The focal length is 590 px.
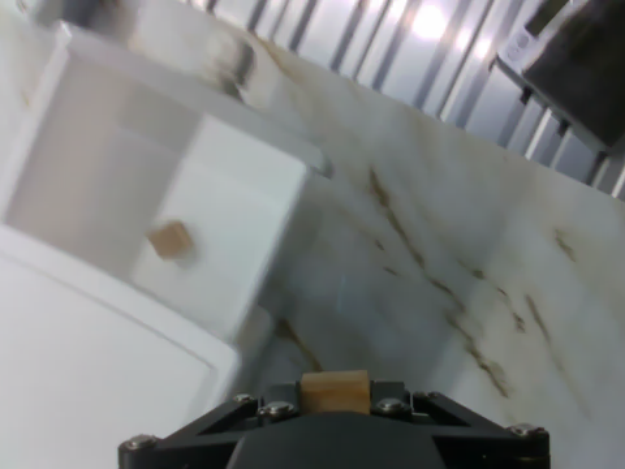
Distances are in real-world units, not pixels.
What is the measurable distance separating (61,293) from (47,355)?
0.110 feet

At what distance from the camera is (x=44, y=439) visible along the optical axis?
12.72 inches

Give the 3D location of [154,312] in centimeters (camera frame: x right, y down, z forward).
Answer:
(-8.2, 4.0, 31.2)

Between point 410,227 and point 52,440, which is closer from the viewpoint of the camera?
point 52,440

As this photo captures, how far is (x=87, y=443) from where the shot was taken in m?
0.321

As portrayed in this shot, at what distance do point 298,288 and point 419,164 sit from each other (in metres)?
0.146

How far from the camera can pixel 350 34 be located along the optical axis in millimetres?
488

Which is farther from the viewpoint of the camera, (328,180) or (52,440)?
(328,180)

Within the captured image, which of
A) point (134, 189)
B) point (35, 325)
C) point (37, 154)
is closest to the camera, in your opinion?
point (35, 325)

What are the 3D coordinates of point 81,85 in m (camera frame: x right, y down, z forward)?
(-0.149, -0.097, 0.391)

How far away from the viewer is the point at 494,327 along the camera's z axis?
486mm

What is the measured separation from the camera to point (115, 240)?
41.6 centimetres

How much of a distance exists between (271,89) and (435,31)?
144 mm

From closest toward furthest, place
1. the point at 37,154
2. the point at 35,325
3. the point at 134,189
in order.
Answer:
1. the point at 35,325
2. the point at 37,154
3. the point at 134,189

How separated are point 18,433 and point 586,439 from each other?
16.56 inches

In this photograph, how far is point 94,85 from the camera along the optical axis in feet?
1.303

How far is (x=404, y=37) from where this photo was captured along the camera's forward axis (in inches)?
19.03

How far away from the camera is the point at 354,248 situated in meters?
0.496

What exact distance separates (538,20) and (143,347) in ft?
1.245

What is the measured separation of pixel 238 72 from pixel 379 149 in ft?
0.442

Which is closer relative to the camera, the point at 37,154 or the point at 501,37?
the point at 37,154

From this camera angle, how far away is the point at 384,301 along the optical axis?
495 millimetres

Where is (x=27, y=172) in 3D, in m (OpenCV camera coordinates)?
(-0.186, -0.041, 0.399)
